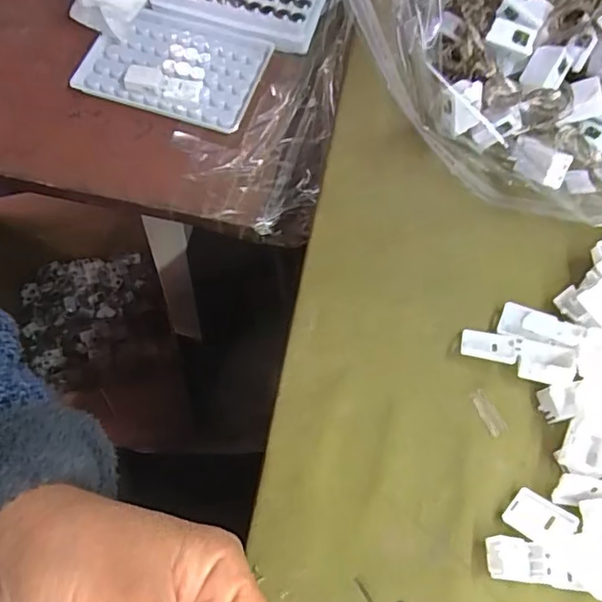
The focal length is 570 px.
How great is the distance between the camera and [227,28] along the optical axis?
0.431 m

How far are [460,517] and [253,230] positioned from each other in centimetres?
21.6

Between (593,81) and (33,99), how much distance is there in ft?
1.206

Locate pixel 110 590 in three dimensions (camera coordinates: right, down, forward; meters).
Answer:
(-0.064, 0.097, 0.186)

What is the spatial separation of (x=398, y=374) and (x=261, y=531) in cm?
10.5

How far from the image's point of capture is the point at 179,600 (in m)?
0.202

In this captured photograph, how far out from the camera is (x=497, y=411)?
294 millimetres

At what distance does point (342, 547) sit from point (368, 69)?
29.6cm

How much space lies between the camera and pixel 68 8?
0.422 meters

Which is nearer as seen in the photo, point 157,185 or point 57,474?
point 57,474

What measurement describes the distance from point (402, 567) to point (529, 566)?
0.056m

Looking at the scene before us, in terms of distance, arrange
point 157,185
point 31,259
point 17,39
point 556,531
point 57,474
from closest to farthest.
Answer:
point 57,474 < point 556,531 < point 157,185 < point 17,39 < point 31,259

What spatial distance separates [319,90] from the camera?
0.422 metres

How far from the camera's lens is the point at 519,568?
25.6 cm

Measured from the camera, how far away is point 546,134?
340 mm

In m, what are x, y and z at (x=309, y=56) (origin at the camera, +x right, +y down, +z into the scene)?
(0.005, -0.185, 0.434)

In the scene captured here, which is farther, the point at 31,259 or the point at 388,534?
the point at 31,259

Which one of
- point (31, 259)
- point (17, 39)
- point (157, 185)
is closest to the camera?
point (157, 185)

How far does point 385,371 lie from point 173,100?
248 mm

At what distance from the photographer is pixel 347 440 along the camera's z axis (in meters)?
0.283

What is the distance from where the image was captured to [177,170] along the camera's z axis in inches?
15.12

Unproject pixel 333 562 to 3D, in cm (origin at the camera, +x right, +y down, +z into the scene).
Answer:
(1.4, 12.0, 25.8)

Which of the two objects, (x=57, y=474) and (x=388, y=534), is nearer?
(x=57, y=474)
